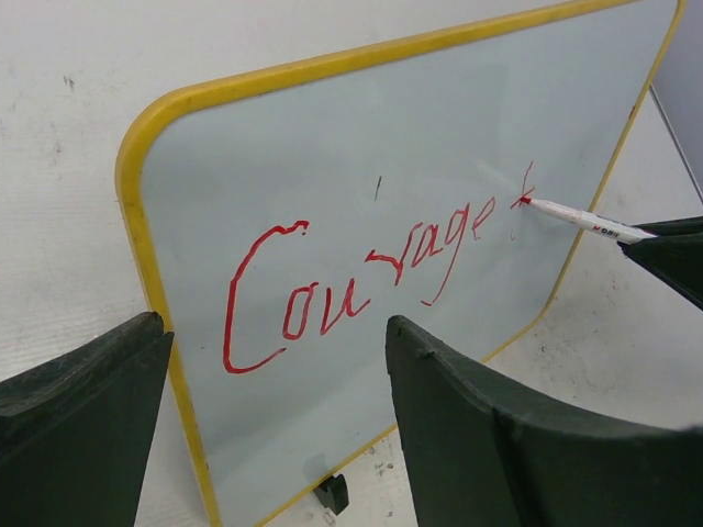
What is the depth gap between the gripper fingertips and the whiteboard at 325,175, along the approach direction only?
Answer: approximately 5.7cm
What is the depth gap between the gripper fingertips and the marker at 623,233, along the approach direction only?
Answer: approximately 11.2cm
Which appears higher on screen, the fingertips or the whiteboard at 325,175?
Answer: the whiteboard at 325,175
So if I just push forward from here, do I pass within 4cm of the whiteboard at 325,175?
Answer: yep
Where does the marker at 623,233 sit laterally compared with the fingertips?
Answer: right: 19.9cm
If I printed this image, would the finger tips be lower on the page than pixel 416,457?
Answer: nope
